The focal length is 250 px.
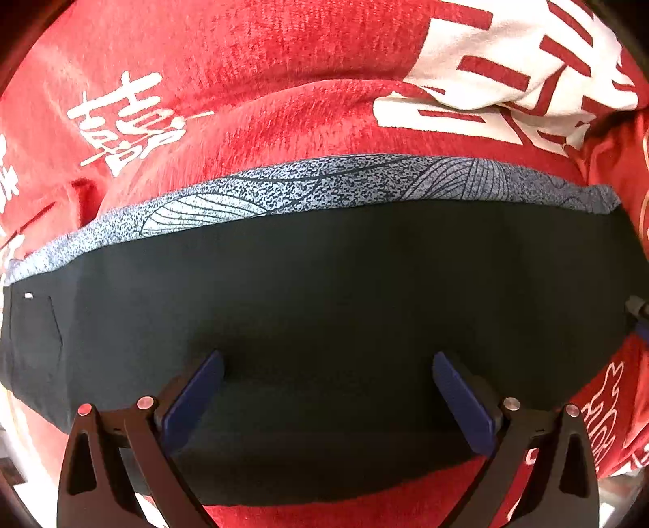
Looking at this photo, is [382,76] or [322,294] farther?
[382,76]

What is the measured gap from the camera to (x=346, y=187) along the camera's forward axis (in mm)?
123

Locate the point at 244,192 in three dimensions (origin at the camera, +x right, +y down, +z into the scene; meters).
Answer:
(-0.043, -0.043, 0.120)

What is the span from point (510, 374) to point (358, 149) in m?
0.166

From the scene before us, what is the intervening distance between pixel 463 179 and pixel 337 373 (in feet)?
0.406

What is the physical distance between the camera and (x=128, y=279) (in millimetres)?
125

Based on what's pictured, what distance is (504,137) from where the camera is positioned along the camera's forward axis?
0.565ft

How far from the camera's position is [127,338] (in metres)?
0.106

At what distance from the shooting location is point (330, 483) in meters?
0.084

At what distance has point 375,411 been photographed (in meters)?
0.096

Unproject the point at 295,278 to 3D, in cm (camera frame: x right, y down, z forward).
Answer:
(-1.5, 0.1, 12.0)

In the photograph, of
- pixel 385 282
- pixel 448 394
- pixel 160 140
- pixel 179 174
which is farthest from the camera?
pixel 160 140

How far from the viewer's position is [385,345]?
10.4 cm

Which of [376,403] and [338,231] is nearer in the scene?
[376,403]

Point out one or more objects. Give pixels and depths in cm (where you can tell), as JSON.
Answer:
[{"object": "fuzzy red blanket", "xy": [252, 61]}, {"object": "speckled grey band", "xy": [325, 183]}, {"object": "dark pants", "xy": [325, 309], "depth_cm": 10.9}]

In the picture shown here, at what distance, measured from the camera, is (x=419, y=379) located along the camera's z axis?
99mm

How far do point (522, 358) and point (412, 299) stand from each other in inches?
2.81

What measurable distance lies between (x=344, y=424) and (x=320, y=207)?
0.106 metres
